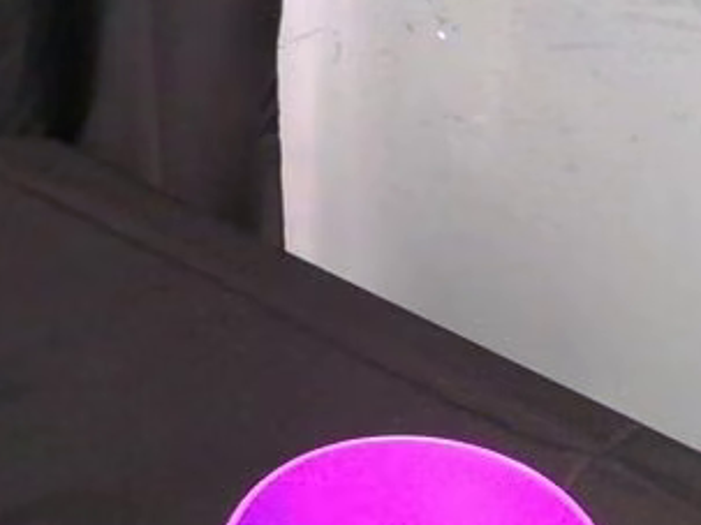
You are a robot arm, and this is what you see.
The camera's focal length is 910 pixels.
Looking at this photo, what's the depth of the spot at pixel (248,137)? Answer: Around 808 millimetres.
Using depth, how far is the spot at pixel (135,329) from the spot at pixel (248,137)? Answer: Around 346 millimetres.
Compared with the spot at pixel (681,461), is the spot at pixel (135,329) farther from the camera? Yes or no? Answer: Yes.
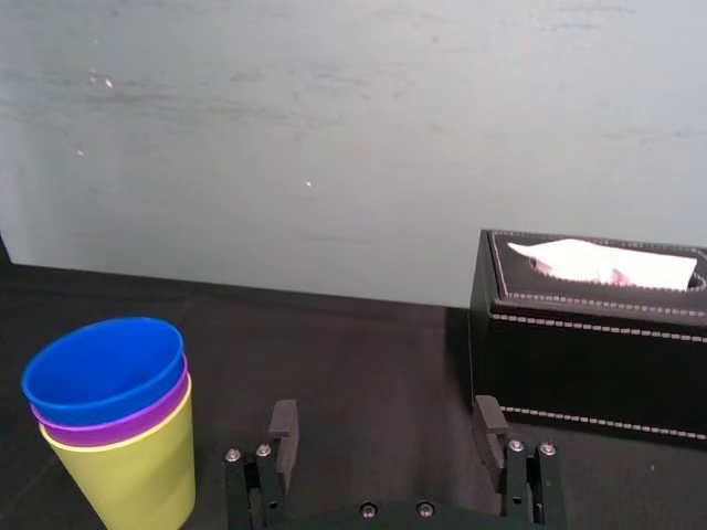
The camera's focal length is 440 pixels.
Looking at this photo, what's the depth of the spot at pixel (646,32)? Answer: Around 519 millimetres.
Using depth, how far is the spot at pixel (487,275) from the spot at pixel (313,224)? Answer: Around 442 millimetres.
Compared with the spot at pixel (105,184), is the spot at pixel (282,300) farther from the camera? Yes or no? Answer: No.
